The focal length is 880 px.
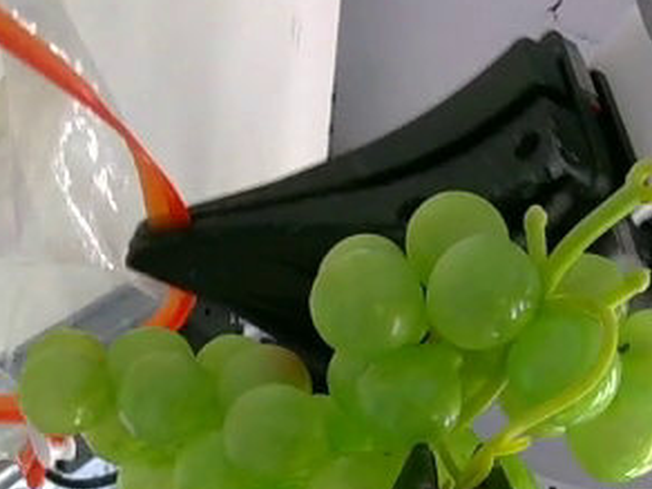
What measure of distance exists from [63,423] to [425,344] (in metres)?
0.085

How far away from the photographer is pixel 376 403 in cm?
14.6

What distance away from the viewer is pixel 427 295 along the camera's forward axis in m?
0.145

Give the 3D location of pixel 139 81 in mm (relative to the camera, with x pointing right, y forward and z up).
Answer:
(-106, 543, 93)

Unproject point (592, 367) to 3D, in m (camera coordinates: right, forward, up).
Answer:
(0.042, 0.132, -0.019)

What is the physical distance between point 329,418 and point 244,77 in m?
0.501

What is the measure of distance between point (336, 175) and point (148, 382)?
3.32 inches

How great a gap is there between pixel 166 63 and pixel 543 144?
39.1 cm

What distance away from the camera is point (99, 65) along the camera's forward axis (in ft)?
1.678

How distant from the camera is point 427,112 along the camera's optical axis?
0.786ft

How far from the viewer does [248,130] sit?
66.2 cm

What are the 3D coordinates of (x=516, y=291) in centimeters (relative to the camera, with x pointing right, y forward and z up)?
(3.0, 13.7, -0.7)

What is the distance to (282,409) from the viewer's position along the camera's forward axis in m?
0.163

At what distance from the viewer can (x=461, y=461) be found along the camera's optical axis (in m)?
0.130

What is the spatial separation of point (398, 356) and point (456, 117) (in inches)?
3.98

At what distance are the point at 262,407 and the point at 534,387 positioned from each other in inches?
2.11

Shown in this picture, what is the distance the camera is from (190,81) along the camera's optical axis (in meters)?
0.586

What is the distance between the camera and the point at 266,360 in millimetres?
182
